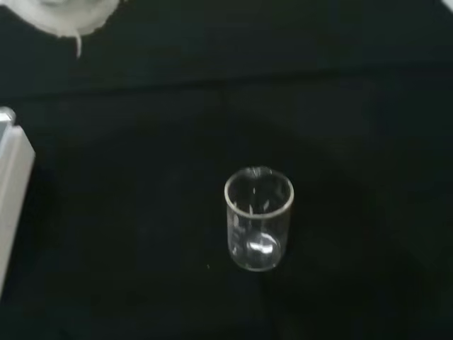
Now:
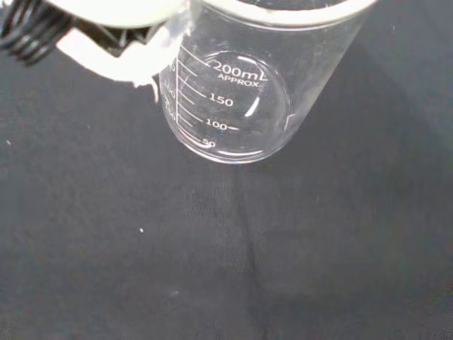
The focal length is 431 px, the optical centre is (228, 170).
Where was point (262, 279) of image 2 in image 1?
[268, 285]
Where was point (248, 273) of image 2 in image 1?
[262, 283]
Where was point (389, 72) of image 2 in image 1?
[342, 162]
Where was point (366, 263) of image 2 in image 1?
[323, 274]
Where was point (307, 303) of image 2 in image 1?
[292, 295]
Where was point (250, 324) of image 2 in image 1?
[263, 306]
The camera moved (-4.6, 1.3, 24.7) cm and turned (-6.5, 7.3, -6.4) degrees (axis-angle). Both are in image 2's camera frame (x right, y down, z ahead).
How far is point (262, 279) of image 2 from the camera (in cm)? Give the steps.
In image 1: (268, 285)
Lens distortion: small
Corrected for the turn = (268, 285) rotated by (6.5, -7.3, 6.4) degrees = (203, 234)
Shift in x = 203 - 262 = -59 px
Pixels from centre = 203 - 228 = -25 px
Depth = (focal length * move right - pixels from centre * move ahead) / shift = (431 * (-4.6) - (-25) * 24.7) / (-59) = (-1982.6 - (-617.5)) / (-59) = -1365.1 / (-59) = 23.1 cm
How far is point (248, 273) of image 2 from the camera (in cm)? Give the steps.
In image 1: (262, 283)
Lens distortion: small
Corrected for the turn = (262, 283) rotated by (6.5, -7.3, 6.4) degrees = (197, 232)
Shift in x = 197 - 248 = -51 px
Pixels from centre = 197 - 228 = -31 px
Depth = (focal length * move right - pixels from centre * move ahead) / shift = (431 * (-4.6) - (-31) * 24.7) / (-51) = (-1982.6 - (-765.7)) / (-51) = -1216.9 / (-51) = 23.9 cm
